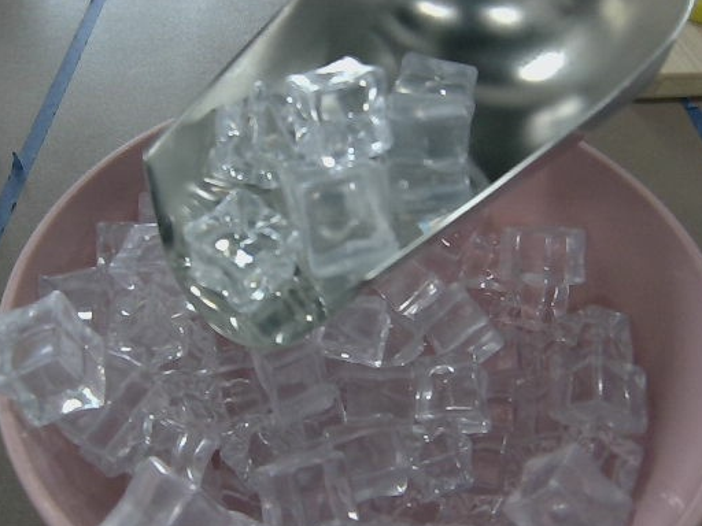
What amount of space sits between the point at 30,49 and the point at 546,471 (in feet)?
1.351

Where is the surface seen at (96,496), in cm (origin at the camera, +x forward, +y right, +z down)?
(16.8, -6.9, 6.3)

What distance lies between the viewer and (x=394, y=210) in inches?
6.48

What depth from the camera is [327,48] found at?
0.192 meters

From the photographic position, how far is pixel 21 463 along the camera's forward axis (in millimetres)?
155

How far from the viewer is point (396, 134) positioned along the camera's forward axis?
0.558 feet

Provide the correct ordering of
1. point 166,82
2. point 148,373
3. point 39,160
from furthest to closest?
1. point 166,82
2. point 39,160
3. point 148,373

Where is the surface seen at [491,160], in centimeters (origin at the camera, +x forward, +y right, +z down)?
(17.8, 3.9, -2.8)

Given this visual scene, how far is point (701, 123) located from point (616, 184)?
0.698ft

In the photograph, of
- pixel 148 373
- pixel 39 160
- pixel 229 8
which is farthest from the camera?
pixel 229 8

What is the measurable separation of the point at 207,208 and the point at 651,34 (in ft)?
0.405

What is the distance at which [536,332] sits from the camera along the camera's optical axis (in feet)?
0.773

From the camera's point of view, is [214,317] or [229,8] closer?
[214,317]

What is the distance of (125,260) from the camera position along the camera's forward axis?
0.657 feet

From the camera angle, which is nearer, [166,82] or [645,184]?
[645,184]

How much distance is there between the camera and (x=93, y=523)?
15.6 cm

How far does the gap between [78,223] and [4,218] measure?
0.149m

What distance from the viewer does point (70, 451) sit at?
0.571 ft

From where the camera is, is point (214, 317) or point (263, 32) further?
point (263, 32)

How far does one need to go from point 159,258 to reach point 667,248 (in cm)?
16.8

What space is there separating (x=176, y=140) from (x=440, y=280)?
0.106 metres

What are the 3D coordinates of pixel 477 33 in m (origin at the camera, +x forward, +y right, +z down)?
(0.189, 0.037, -0.067)

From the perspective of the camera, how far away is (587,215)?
0.243 m
